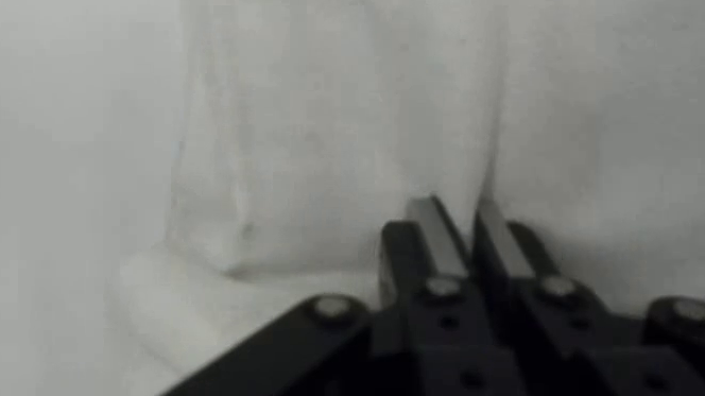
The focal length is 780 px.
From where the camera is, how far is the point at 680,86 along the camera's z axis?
15.5cm

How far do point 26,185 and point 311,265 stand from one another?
10.7 centimetres

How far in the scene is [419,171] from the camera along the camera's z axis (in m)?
0.17

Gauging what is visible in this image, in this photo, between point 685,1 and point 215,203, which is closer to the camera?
point 685,1

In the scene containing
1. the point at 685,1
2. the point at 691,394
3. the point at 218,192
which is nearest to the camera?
the point at 691,394

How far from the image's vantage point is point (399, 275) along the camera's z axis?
0.14 meters

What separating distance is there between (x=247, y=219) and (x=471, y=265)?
0.05m

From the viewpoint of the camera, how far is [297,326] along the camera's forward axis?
118 millimetres

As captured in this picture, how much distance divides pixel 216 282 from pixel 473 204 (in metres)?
0.06

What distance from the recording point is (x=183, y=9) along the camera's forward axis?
20.4 centimetres

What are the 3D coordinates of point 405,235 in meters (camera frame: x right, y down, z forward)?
(0.011, 0.008, 0.162)

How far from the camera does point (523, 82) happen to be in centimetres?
15.9

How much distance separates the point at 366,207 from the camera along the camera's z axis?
0.17 metres

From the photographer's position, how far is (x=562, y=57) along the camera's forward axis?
158 millimetres

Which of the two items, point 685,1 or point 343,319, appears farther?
point 685,1

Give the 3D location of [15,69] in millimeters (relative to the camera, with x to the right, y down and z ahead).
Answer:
(-101, -39, 228)

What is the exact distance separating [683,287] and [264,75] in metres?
0.10

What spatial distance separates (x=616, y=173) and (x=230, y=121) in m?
0.08

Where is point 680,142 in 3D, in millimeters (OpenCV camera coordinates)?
(65, -11, 158)

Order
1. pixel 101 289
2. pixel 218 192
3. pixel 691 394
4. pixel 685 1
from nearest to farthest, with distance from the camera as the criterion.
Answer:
pixel 691 394 < pixel 685 1 < pixel 218 192 < pixel 101 289

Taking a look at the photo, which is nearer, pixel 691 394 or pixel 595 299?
pixel 691 394

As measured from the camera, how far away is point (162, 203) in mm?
213

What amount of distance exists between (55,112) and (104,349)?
0.07 m
